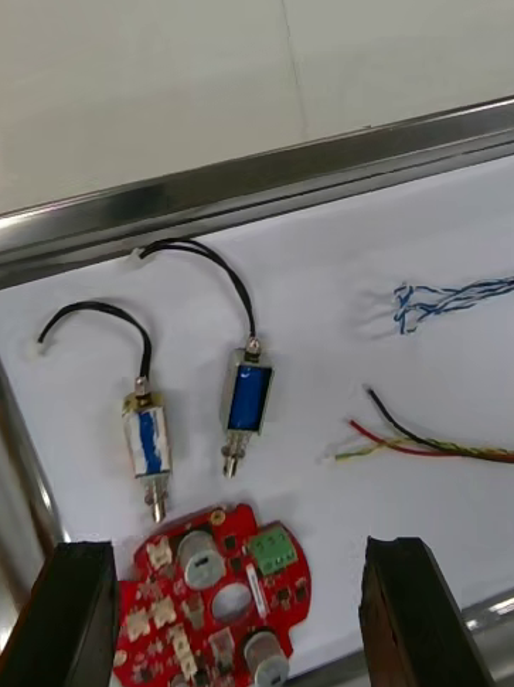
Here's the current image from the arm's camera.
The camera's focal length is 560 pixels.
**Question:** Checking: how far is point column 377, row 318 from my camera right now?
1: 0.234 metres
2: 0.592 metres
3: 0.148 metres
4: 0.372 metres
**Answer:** 1

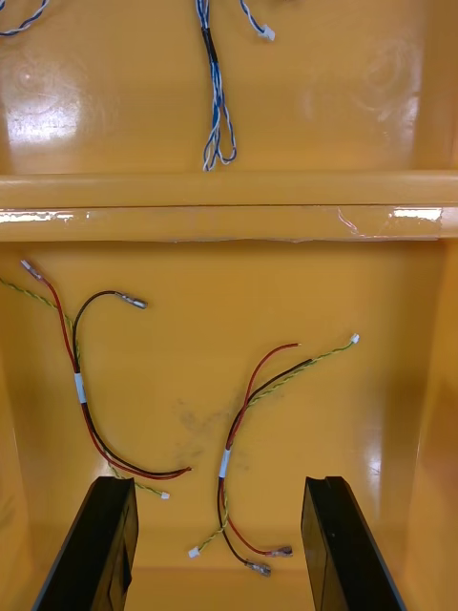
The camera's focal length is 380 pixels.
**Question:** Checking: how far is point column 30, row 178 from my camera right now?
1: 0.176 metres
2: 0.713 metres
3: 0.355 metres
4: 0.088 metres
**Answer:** 1

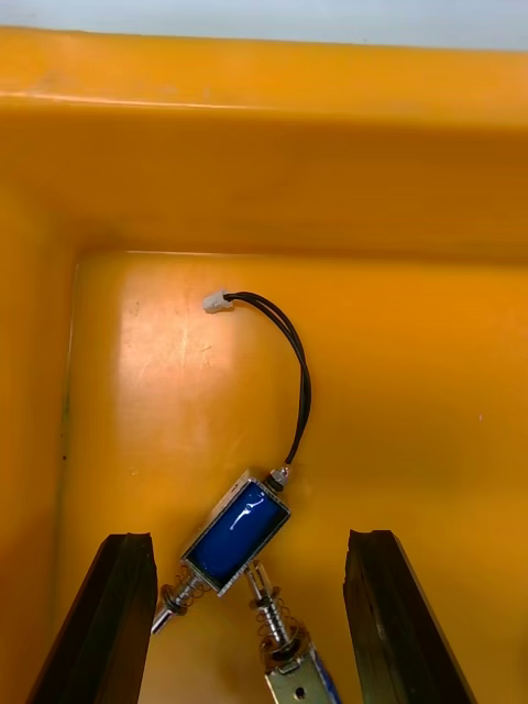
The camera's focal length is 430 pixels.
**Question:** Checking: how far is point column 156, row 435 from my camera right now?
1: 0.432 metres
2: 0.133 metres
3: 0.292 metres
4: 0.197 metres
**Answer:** 2

